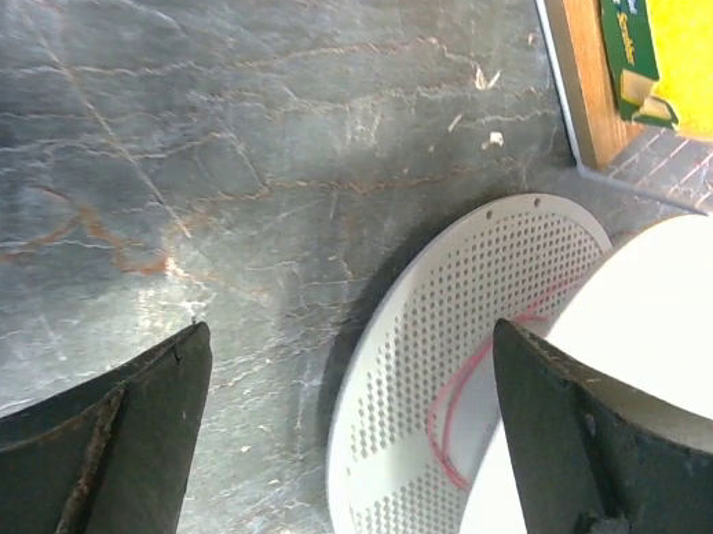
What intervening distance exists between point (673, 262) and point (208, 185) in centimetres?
15.9

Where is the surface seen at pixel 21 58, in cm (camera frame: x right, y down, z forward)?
(-7.8, -4.9, 12.5)

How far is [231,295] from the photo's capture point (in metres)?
0.179

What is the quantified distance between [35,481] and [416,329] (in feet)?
0.524

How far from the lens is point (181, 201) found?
6.21 inches

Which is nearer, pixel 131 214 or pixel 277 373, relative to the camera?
pixel 131 214

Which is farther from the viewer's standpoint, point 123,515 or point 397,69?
point 397,69

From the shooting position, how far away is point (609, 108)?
21.6 centimetres

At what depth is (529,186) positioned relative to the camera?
23.2 cm

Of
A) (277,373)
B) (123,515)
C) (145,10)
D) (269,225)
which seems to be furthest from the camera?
(277,373)

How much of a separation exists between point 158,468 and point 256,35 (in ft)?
0.374

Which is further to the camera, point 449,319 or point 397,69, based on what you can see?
point 449,319

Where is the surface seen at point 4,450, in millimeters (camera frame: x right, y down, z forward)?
(-45, 23, 68)

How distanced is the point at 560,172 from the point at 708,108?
0.216 ft

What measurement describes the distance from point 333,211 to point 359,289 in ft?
0.117

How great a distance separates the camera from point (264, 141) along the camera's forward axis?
0.537 feet

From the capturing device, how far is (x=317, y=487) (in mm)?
241

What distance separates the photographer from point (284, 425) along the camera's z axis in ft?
0.705

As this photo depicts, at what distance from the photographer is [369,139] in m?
0.182

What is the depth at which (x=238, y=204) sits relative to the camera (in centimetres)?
16.7

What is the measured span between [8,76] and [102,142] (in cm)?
2.5

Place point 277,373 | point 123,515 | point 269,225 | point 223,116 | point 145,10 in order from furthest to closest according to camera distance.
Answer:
point 277,373 → point 269,225 → point 223,116 → point 145,10 → point 123,515

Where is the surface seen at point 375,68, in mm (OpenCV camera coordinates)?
(6, -64, 172)
